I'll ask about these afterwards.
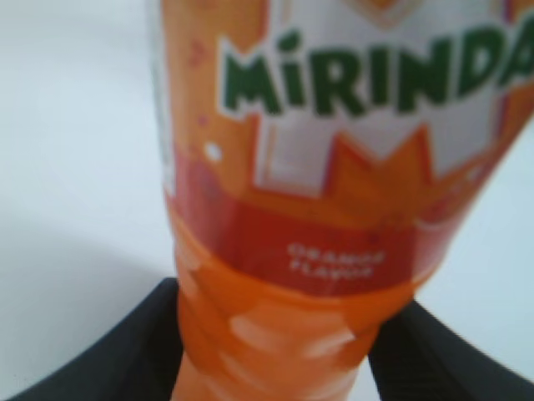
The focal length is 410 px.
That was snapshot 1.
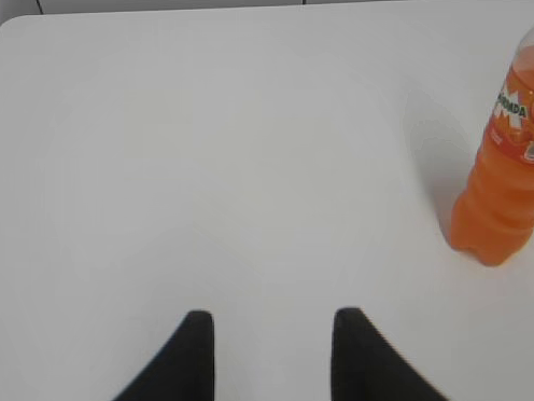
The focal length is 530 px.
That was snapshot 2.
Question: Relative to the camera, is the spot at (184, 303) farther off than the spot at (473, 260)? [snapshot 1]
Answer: No.

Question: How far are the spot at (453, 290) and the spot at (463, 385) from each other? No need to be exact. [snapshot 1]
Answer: About 13 cm.

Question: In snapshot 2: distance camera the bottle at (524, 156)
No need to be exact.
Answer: About 34 cm.

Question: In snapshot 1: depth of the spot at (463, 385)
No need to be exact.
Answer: About 7 cm.

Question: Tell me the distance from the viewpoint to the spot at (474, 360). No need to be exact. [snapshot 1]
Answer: About 8 cm.

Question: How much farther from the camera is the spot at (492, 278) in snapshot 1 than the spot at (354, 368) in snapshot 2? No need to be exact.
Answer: 10 cm.

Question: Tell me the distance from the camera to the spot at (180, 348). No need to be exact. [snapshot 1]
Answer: About 11 cm.

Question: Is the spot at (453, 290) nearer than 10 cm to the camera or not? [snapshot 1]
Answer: No.

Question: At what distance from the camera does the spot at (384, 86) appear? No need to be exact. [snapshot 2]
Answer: About 58 cm.

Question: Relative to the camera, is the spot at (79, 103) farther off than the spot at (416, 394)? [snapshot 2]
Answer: Yes.

